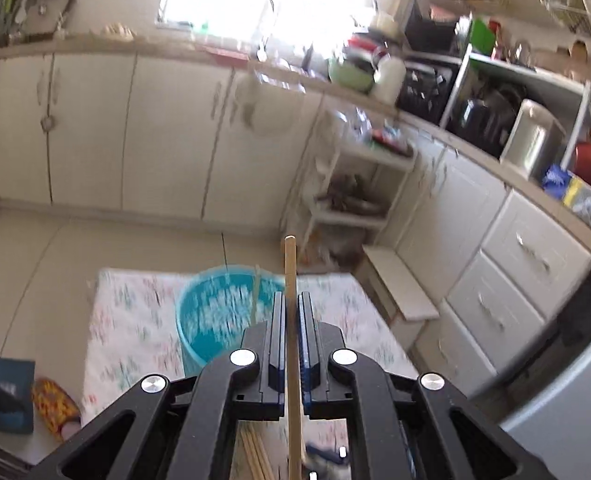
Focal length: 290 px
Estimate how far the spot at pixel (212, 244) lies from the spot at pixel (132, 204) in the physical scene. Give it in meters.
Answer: 0.40 m
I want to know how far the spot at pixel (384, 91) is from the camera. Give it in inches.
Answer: 45 in
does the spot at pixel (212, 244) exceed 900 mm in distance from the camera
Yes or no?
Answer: yes
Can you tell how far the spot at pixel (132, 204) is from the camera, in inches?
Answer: 43 in
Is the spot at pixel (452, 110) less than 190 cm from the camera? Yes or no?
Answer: yes
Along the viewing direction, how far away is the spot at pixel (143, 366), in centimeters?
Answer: 31 cm
